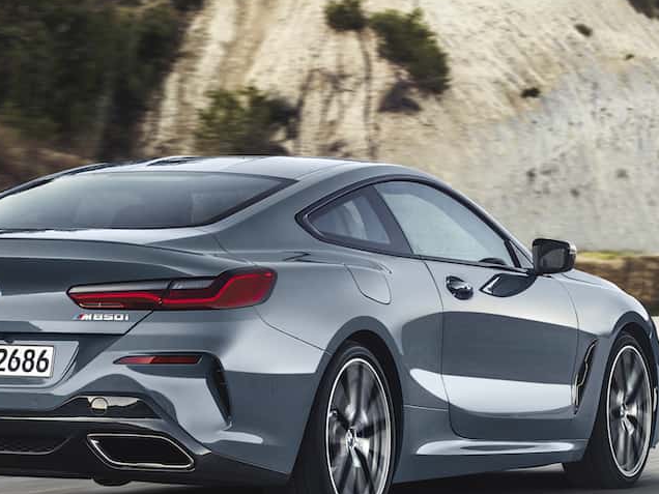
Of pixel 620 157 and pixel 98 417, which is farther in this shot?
pixel 620 157

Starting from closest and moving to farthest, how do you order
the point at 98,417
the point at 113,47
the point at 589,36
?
the point at 98,417 → the point at 113,47 → the point at 589,36

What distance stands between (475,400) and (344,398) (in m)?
1.02

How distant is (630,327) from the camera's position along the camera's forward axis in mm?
8672

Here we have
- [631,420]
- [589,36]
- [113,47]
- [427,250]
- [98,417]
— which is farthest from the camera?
[589,36]

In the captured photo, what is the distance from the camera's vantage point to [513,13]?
198 ft

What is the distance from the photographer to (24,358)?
19.4 ft

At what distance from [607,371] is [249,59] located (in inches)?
1839

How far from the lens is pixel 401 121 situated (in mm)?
53037

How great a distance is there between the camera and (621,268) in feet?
93.4

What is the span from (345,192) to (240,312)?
1.14 metres

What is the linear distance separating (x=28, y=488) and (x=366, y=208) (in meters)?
2.08

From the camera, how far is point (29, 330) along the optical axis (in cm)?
590

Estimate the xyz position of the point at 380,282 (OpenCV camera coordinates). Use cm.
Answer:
(19, 13, 670)

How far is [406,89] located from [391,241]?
47164 mm

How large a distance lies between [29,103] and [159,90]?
741 centimetres

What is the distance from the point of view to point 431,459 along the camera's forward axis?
23.0 feet

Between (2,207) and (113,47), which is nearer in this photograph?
(2,207)

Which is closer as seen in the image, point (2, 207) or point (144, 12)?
point (2, 207)

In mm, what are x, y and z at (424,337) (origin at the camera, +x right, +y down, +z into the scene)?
(372, 353, 6924)

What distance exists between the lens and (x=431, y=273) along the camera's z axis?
280 inches

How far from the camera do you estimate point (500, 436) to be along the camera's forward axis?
296 inches

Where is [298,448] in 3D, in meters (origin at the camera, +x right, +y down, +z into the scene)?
(-0.11, 0.71, 6.20)
